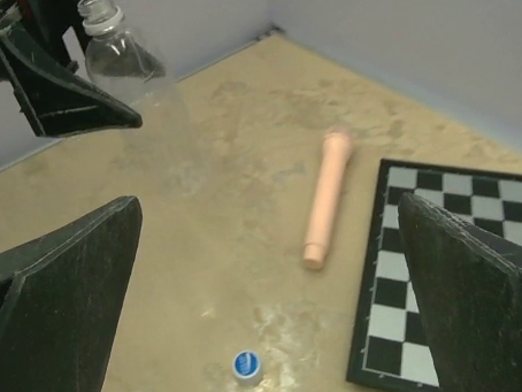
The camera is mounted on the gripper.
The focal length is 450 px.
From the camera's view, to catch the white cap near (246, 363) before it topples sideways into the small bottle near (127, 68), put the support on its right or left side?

Left

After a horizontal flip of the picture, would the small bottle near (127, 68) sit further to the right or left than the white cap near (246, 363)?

Right

